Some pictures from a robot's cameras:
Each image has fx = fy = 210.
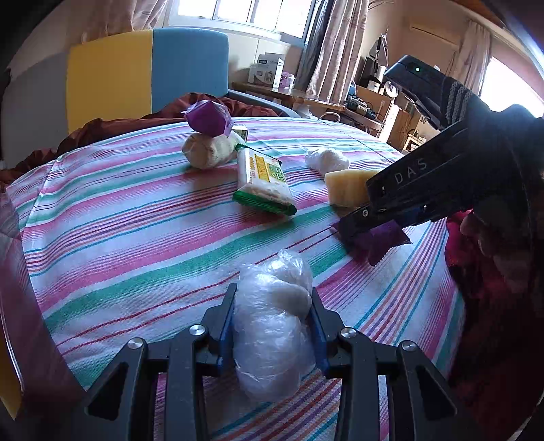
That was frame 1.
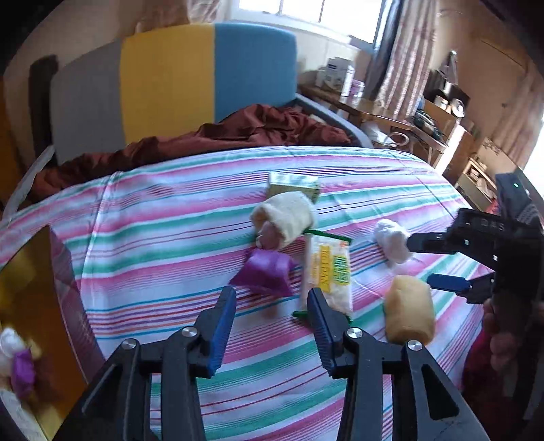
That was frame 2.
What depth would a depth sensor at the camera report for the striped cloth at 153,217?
24 centimetres
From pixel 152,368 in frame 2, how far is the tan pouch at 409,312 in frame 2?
21 centimetres
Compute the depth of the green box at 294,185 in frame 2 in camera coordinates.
27 centimetres
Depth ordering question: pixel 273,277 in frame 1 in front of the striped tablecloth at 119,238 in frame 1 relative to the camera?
yes
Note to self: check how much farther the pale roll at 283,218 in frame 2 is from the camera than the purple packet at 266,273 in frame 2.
4 centimetres
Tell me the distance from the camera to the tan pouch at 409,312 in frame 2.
16 centimetres
